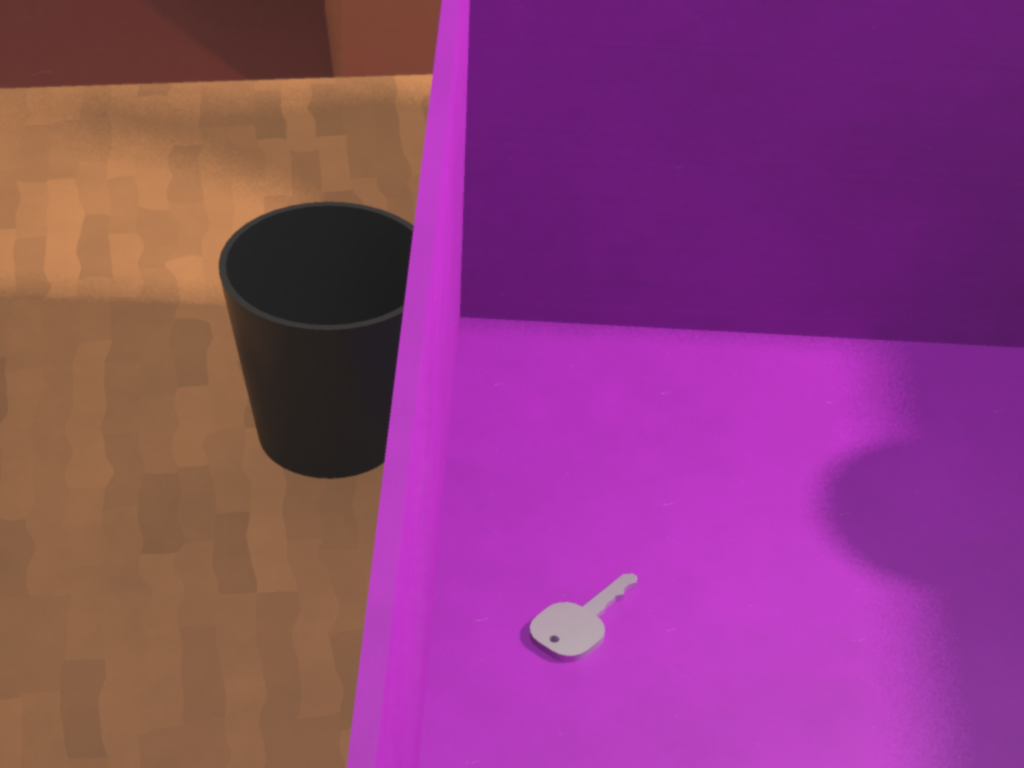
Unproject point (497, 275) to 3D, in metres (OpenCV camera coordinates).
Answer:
(-0.007, -0.050, 1.034)

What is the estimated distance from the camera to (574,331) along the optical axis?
1.045 metres

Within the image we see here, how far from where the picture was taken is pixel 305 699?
2.838 feet

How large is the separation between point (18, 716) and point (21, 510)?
11.6 cm

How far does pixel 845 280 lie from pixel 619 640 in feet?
0.754

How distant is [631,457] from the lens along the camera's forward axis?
977mm

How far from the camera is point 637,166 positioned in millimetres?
994

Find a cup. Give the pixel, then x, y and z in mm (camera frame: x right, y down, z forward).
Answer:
(319, 368), at (-78, -6, 914)

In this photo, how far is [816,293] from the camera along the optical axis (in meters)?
1.034

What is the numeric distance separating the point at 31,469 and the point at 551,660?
24.4cm

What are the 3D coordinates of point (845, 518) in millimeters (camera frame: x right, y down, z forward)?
(140, 56, 952)

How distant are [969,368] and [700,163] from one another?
161 mm

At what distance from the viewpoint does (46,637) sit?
0.885 m

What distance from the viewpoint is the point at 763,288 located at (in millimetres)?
1033

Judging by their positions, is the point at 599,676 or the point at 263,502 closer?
the point at 599,676

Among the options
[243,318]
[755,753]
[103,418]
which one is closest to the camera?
[755,753]

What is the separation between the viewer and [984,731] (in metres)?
0.861
